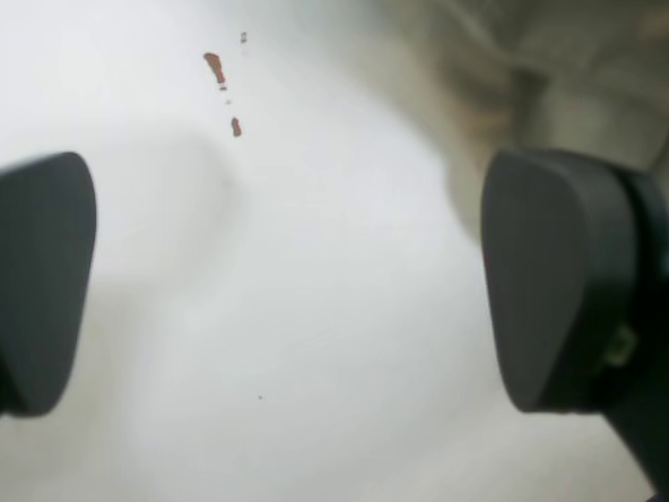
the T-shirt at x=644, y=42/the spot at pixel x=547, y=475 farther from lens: the spot at pixel x=547, y=475
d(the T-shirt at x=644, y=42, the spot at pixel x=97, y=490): 19.8 cm
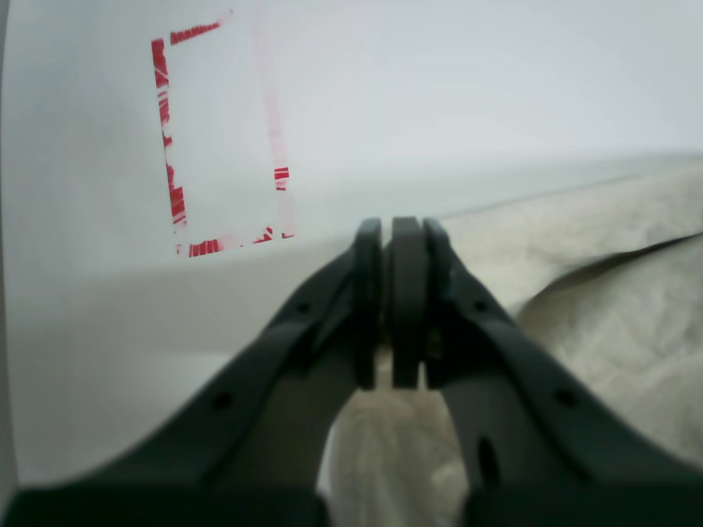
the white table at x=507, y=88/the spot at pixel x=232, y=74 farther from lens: the spot at pixel x=232, y=74
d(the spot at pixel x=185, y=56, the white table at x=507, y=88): 21.0 cm
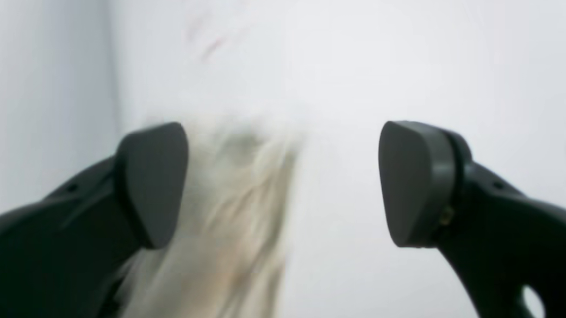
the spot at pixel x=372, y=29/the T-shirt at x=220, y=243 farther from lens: the T-shirt at x=220, y=243
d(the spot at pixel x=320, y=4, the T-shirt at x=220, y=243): 25.9 cm
